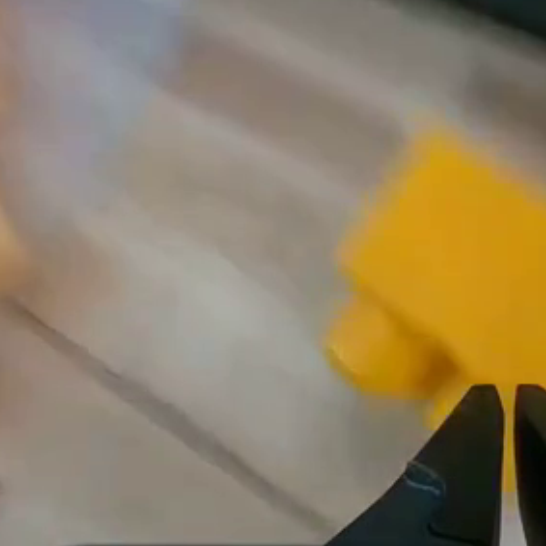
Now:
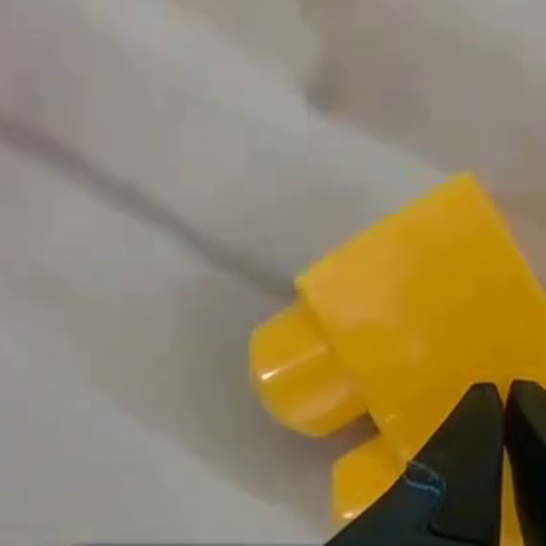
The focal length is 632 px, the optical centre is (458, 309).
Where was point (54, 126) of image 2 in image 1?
[115, 254]
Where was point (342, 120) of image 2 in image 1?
hidden
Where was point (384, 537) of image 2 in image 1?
on the gripper
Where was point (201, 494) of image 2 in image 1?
out of view
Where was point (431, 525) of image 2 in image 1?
on the gripper
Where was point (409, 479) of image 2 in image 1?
on the gripper
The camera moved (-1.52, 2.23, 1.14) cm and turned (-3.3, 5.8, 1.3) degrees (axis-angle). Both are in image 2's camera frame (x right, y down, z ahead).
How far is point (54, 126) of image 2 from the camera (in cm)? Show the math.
Match in image 1: (115, 254)
Lens distortion: small
Corrected for the turn = (115, 254) rotated by (3.3, -5.8, -1.3) degrees = (23, 221)
Parallax in y = 221 - 126 = 95 px
Pixels from centre = 221 - 309 = -88 px
Depth = (focal length * move down - pixels from centre * move ahead) / parallax = (632 * 2.23 - (-88) * 1.14) / 95 = (1409.36 - (-100.32)) / 95 = 1509.68 / 95 = 15.9 cm
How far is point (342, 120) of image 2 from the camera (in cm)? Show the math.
Match in image 1: hidden, so can't triangulate
Depth by eye ~ 14.2 cm
